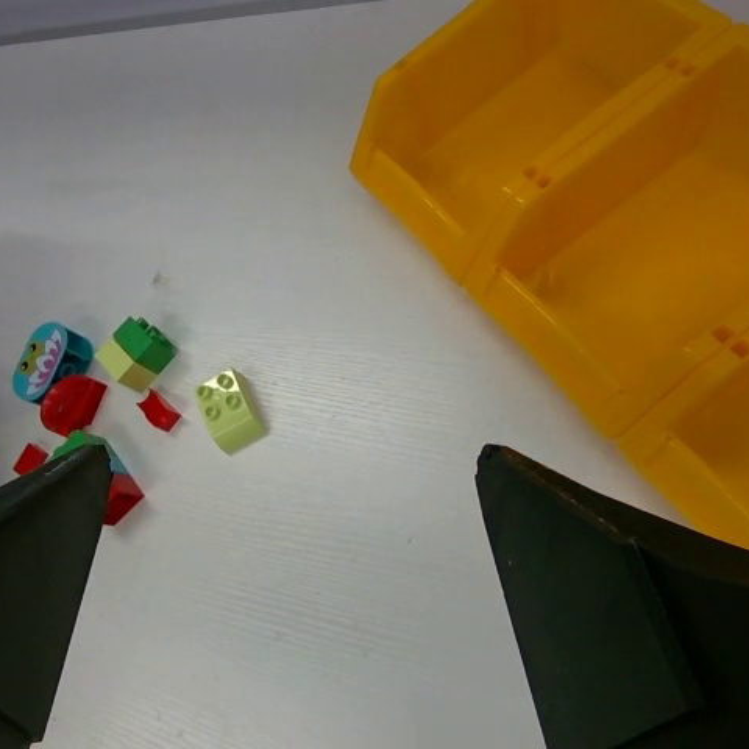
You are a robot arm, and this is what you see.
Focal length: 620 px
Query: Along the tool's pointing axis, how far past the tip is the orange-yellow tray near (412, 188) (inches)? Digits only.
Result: 9.8
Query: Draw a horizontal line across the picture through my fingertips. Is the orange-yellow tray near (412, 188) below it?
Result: no
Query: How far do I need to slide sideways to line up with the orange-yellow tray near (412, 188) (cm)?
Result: right: 7.3
